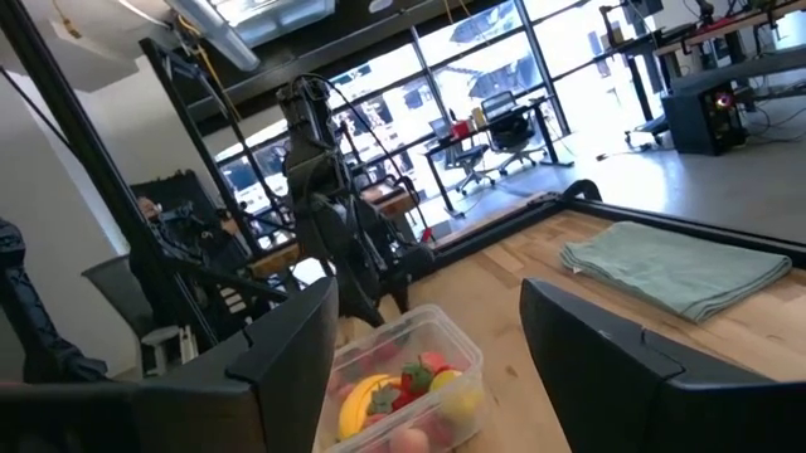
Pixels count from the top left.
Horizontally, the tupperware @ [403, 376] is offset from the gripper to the left.
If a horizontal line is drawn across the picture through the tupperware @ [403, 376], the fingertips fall above it.
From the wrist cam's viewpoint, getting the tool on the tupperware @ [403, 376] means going down.
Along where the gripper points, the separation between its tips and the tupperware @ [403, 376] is 241 mm.
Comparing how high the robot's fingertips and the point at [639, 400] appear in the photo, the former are higher.
